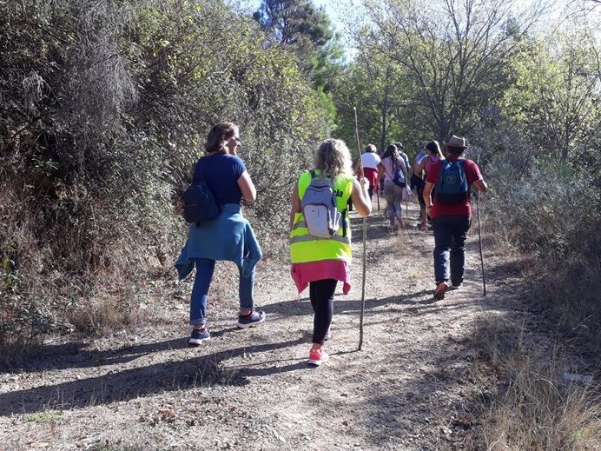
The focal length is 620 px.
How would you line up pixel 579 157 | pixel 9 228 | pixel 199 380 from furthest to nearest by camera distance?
1. pixel 579 157
2. pixel 9 228
3. pixel 199 380

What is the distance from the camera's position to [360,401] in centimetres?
427

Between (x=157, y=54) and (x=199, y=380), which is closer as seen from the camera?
(x=199, y=380)

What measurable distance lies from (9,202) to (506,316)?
4.84 m

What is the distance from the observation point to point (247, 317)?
5.70m

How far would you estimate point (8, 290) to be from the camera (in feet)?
17.1

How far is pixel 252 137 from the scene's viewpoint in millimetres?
9951

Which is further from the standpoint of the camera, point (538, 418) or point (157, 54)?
point (157, 54)

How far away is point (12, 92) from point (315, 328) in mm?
3542

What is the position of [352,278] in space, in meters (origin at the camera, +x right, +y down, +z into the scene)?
(0.71, 0.73, 8.53)

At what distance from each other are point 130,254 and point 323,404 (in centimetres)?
323

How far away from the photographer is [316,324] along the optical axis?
4.72m

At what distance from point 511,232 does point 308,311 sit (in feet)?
15.9

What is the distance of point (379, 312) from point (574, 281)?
2.20 metres

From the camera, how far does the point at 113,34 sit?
6.02m

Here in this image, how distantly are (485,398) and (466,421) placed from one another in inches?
14.9

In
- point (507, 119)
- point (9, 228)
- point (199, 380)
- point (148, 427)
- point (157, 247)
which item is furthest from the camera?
point (507, 119)

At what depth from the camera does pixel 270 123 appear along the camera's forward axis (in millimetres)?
11746

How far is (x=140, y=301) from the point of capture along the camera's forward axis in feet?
19.7

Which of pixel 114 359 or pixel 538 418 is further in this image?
pixel 114 359

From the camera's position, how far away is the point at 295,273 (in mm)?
4732

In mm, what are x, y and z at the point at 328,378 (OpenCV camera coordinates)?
(209, 1135, 4607)

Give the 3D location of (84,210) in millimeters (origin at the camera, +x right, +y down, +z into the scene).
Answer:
(-2182, -149, 6243)
